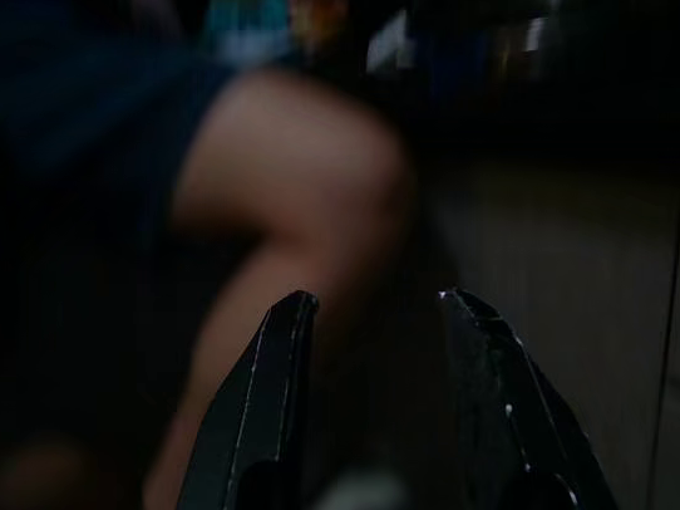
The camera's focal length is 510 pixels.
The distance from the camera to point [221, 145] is 38 cm.
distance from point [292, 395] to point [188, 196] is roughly 36 cm
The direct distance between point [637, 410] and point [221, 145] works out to 41 cm.
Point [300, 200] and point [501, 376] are 31 cm apart.
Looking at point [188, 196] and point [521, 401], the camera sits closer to point [521, 401].
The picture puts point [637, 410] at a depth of 43 cm.
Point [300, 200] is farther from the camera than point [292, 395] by 30 cm.
